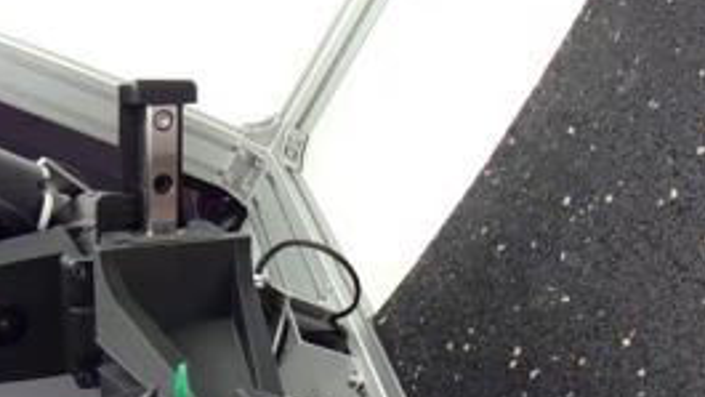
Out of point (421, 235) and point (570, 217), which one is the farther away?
point (421, 235)
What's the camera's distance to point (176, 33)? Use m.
0.737 m
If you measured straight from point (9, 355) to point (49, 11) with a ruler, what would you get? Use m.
0.622 m
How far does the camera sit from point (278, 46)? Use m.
0.792 m
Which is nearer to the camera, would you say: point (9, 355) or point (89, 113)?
point (9, 355)
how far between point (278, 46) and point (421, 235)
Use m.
0.378 m
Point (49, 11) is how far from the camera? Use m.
0.665 m
